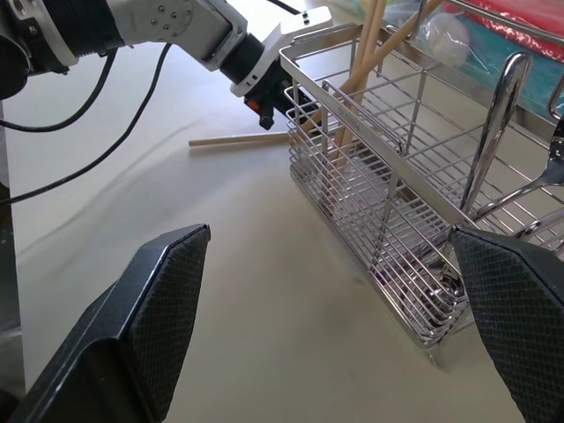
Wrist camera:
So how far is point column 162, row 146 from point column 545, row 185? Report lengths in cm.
37.2
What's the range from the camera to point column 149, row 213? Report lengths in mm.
349
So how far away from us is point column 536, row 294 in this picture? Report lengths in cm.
6.4
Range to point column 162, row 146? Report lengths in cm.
41.7
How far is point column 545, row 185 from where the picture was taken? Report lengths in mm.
170
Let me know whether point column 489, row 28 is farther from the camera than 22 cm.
Yes
